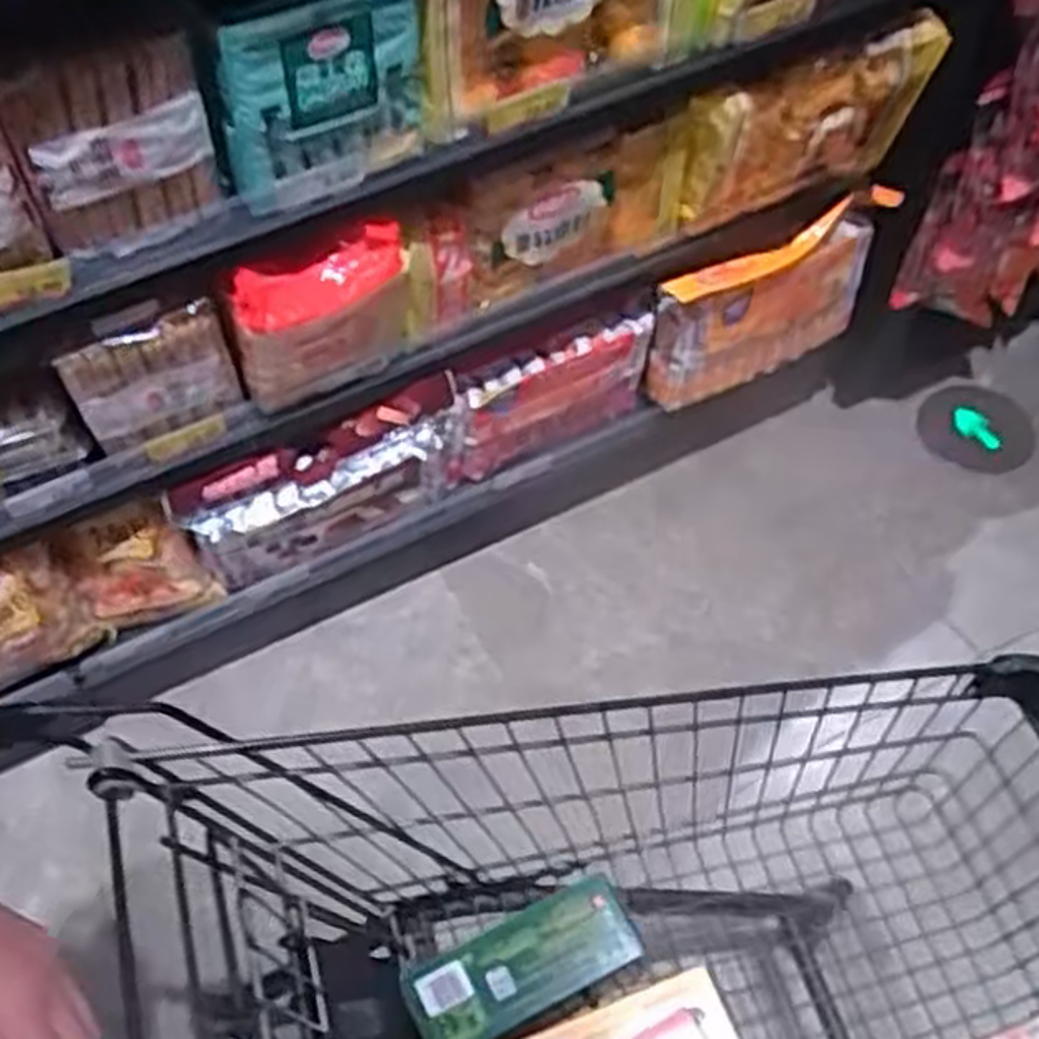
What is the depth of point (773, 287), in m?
1.443
